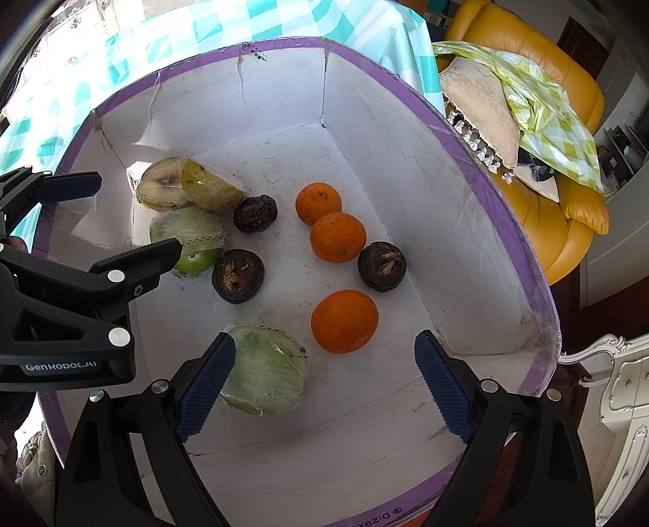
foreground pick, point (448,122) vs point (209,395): Point (209,395).
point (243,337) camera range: 144mm.
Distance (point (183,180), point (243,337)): 128mm.
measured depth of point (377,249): 185mm.
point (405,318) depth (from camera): 189mm.
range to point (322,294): 191mm.
